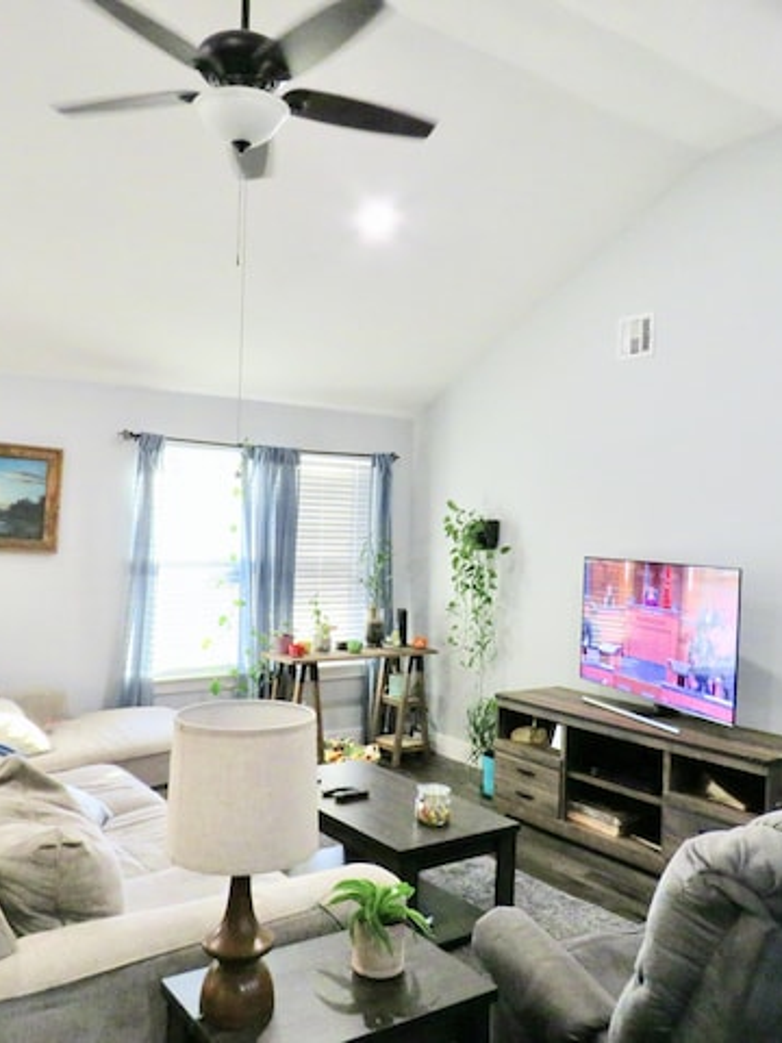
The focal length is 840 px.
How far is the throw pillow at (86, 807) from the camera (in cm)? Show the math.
Edges: (63, 783), (107, 823)
Real size ≈ 22.8 cm
Apparent size = √((107 − 63)² + (823 − 783)²) = 59 px
Depth = focal length × real size / apparent size = 840 × 22.8 / 59 = 324.6 cm
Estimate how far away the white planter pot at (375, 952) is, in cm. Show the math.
Edges: (349, 952), (406, 952)
Real size ≈ 11.8 cm
Apparent size = 406 − 349 = 57 px
Depth = focal length × real size / apparent size = 840 × 11.8 / 57 = 173.9 cm
